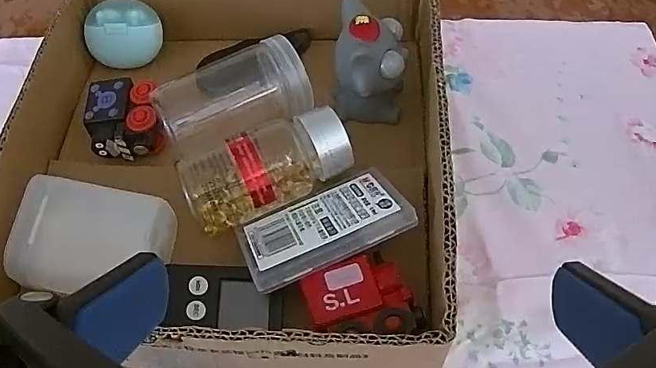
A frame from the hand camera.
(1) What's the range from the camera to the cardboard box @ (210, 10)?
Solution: I'd estimate 16 inches.
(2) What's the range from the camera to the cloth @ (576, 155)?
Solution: I'd estimate 15 inches.
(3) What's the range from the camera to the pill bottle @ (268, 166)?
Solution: I'd estimate 12 inches.
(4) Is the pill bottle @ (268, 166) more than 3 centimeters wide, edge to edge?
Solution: yes
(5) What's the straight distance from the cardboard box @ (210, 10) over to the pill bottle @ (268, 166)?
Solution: My estimate is 6 inches.
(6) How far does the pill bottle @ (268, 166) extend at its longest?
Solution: I make the pill bottle @ (268, 166) about 4 inches.
